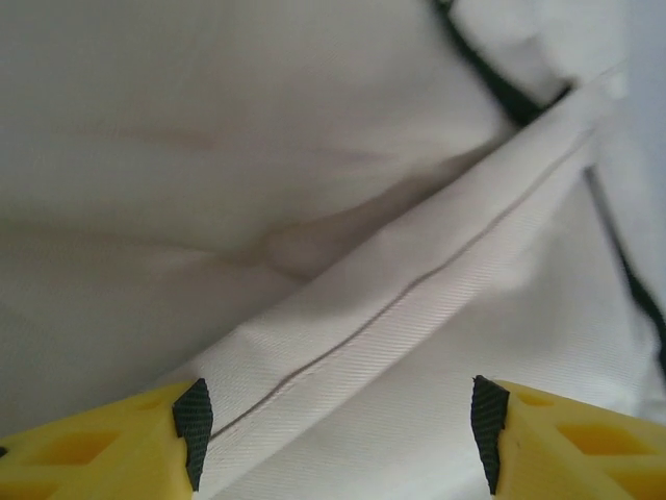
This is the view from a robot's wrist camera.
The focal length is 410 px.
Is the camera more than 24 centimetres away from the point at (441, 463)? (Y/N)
N
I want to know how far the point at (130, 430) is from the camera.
6.9 centimetres
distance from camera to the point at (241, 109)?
11.6 centimetres
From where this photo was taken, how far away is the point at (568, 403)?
7.6 centimetres
